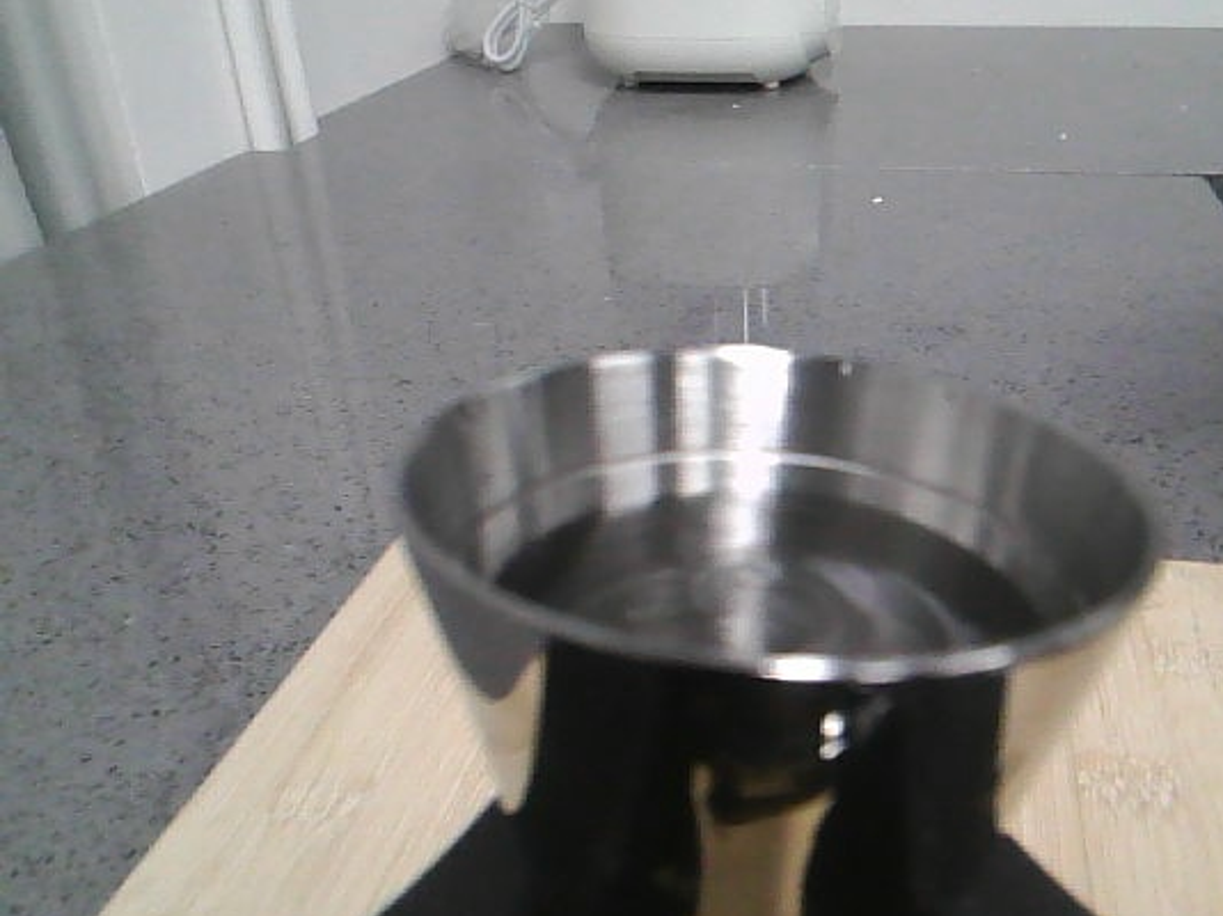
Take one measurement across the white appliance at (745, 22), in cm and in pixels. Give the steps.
True size ≈ 20.1 cm
Edges: (585, 22), (837, 22)
Size in pixels = 837 − 585 = 252 px
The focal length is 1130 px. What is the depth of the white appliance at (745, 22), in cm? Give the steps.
Distance = focal length × true size / size in pixels = 1130 × 20.1 / 252 = 90.1 cm
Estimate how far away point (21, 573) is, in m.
0.328
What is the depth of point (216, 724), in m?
0.271
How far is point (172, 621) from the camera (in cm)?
30.8
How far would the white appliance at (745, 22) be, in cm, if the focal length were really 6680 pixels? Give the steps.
Distance = focal length × true size / size in pixels = 6680 × 20.1 / 252 = 532.8 cm
